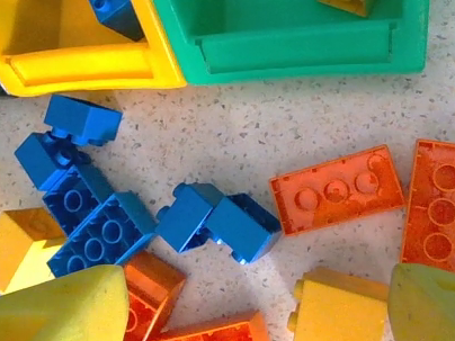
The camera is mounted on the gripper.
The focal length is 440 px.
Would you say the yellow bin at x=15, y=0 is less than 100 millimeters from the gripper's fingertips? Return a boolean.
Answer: false
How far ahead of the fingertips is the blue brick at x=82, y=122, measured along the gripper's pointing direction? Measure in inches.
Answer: about 6.3 inches
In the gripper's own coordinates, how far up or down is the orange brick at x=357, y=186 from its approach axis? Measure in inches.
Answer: down by 2.2 inches
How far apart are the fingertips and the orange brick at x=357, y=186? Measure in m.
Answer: about 0.144 meters
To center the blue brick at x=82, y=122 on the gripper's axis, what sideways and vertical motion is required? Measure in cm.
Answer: left by 10.0 centimeters, down by 4.0 centimeters
